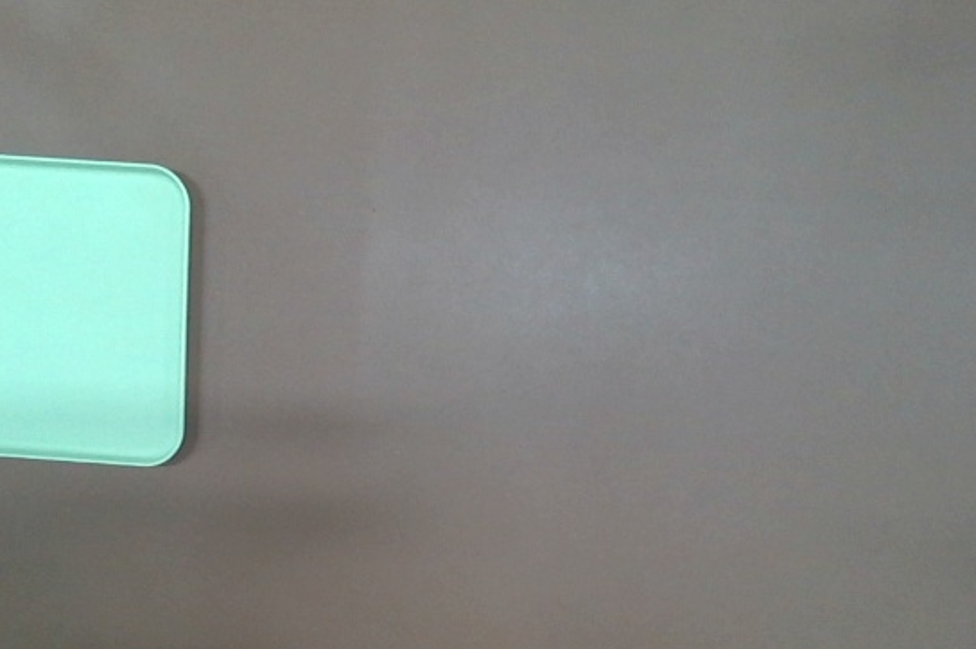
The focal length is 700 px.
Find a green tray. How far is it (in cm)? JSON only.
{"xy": [13, 305], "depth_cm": 61.8}
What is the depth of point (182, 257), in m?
0.610
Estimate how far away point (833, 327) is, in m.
0.611
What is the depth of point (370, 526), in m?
0.642
